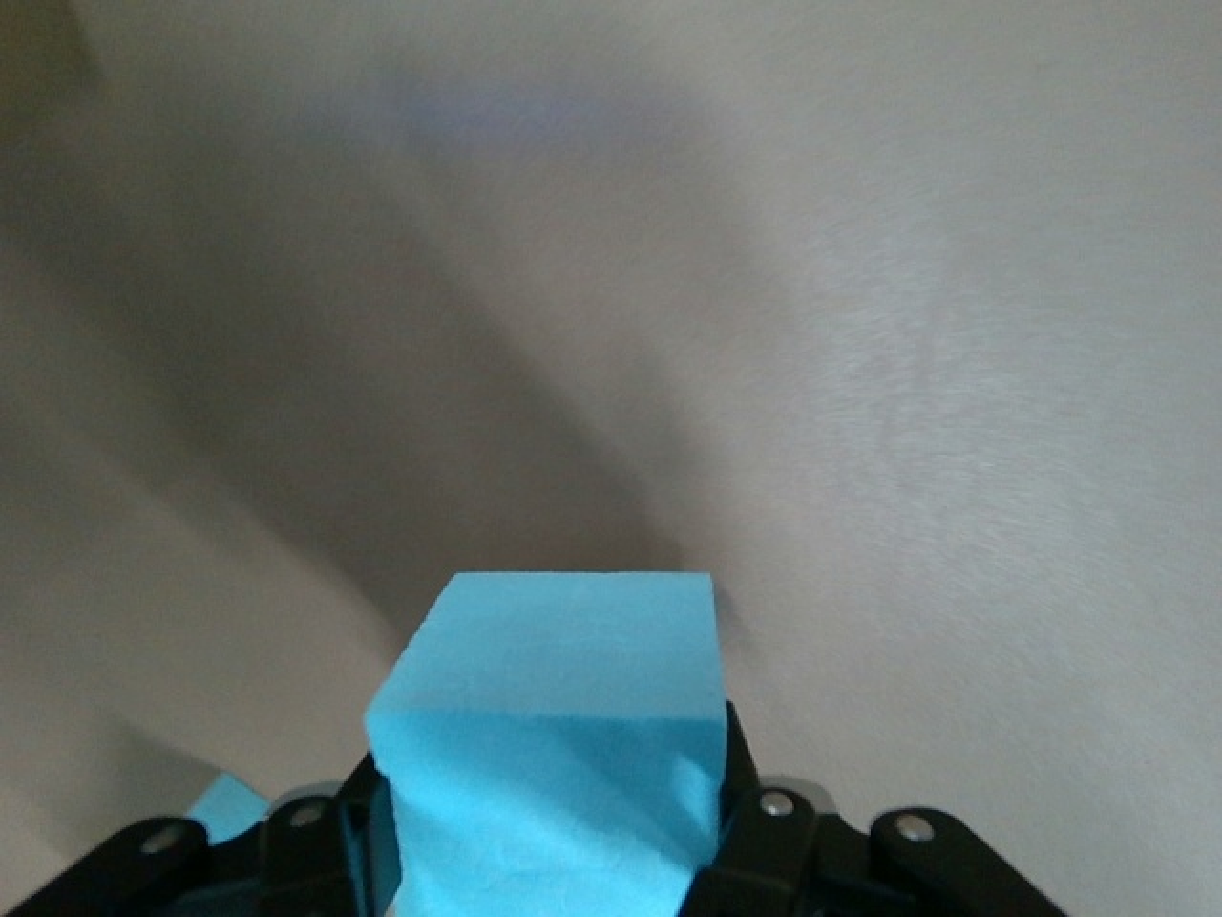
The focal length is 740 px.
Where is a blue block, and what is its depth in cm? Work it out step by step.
Location: (545, 725)
Endpoints: (371, 745), (724, 745)
Size in the image = 724 - 371 = 353 px
Real size ≈ 5.7 cm
Distance = focal length × real size / size in the image = 740 × 5.7 / 353 = 11.9 cm
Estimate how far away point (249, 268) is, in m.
0.172
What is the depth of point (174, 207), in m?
0.170
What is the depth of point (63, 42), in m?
0.162
